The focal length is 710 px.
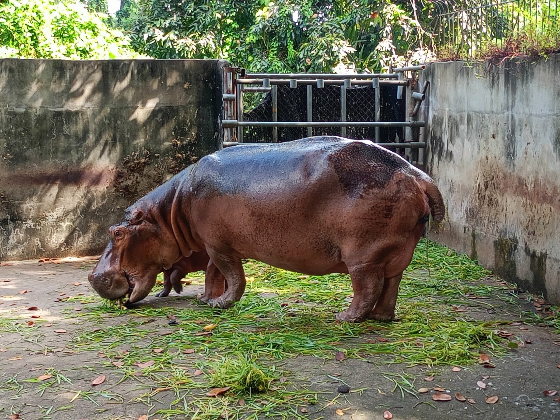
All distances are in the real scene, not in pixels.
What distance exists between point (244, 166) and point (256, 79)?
329 centimetres

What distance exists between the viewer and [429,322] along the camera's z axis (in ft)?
17.6

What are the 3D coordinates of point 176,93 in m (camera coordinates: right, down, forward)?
(-1.22, -1.37, 8.36)

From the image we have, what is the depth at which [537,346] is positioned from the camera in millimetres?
4902

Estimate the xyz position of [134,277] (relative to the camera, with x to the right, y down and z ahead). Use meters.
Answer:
(-1.21, 0.56, 5.89)

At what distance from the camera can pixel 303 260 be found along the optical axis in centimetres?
526

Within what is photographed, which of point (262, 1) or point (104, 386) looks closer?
point (104, 386)

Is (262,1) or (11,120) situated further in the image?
(262,1)

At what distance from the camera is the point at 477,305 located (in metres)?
6.07

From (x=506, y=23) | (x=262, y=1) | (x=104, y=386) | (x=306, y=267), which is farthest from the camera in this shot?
(x=262, y=1)

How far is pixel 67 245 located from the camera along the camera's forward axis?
8398 millimetres

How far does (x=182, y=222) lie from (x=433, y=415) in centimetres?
286

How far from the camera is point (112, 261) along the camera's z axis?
5863mm

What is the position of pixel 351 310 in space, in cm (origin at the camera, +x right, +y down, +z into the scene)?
(52, 74, 521)

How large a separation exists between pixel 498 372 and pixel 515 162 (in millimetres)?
3044

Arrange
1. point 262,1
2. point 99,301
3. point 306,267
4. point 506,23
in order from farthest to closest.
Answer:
point 262,1, point 506,23, point 99,301, point 306,267

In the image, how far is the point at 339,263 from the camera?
17.0ft

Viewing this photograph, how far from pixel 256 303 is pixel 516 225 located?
8.74 ft

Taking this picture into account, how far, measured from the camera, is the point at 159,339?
5.05m

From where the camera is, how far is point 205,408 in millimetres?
3783

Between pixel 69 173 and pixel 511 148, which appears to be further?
pixel 69 173

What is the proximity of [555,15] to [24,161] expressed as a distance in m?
5.95

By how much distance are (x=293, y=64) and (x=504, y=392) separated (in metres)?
11.2
